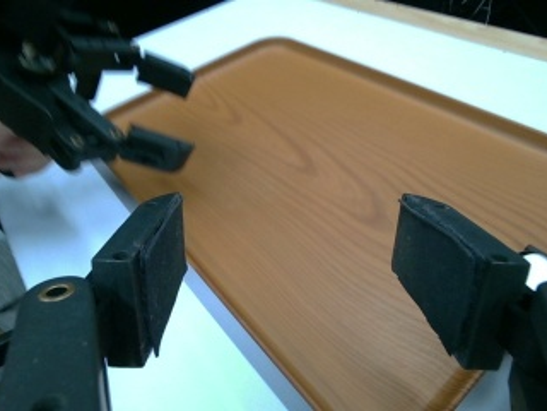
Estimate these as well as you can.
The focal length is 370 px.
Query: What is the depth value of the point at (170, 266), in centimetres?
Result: 8.7 centimetres from the camera.
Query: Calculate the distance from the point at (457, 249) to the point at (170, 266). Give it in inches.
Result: 2.5 inches
